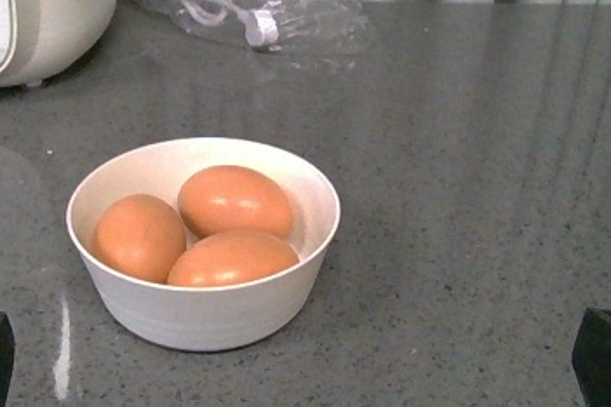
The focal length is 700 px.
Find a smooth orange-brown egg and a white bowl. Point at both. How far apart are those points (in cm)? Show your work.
Smooth orange-brown egg: pixel (220, 199), depth ≈ 32.6 cm
White bowl: pixel (174, 317), depth ≈ 27.1 cm
Offset in the image plane ≈ 4.8 cm
Depth offset = 32.6 - 27.1 = 5.5 cm
Distance = √(offset in the image plane² + depth offset²) = √(4.8² + 5.5²) = 7.3 cm
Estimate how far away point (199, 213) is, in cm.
32.8
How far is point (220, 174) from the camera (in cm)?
33.6
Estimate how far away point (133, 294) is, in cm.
27.0
